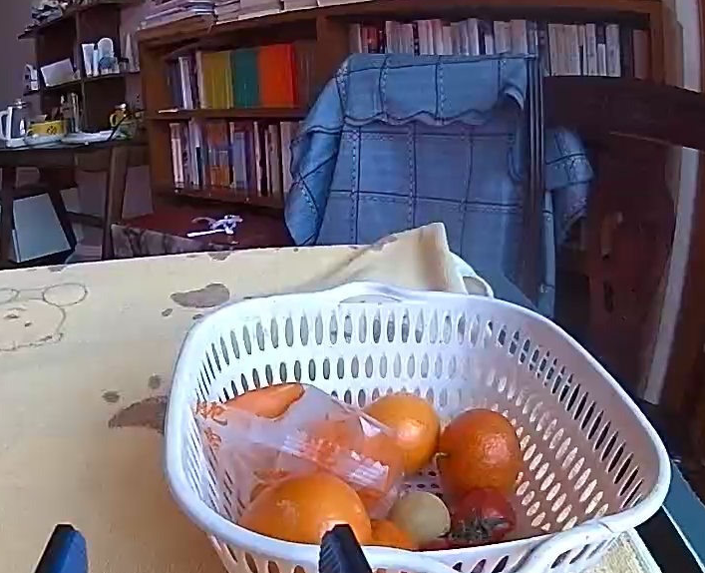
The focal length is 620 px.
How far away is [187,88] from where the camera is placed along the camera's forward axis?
6.401ft

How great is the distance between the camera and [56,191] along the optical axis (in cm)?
290.2

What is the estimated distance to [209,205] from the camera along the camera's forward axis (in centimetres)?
183.9

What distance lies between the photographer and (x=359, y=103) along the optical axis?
4.100 ft

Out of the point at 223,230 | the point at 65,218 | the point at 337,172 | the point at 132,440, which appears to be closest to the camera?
the point at 132,440

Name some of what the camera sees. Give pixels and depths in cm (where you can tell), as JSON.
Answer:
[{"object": "bookshelf", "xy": [305, 84]}, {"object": "white plastic basket", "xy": [584, 433], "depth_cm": 23.1}, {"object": "blue blanket", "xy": [425, 164], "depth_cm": 119.5}]

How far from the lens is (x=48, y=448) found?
0.27 m

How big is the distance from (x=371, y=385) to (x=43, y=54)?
2950 millimetres

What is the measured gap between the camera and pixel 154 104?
1.98 meters

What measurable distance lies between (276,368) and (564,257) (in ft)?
3.01

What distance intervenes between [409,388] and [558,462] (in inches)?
3.37

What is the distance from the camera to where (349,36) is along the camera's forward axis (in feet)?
4.85

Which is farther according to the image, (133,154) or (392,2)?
(133,154)

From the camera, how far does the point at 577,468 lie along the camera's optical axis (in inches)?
8.99

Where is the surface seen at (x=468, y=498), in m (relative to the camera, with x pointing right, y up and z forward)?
(0.049, -0.081, 0.231)

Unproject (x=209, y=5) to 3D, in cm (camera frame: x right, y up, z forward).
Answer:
(-37.4, 85.5, 167.9)

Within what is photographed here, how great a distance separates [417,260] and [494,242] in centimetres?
66.5

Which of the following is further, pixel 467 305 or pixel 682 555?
pixel 467 305
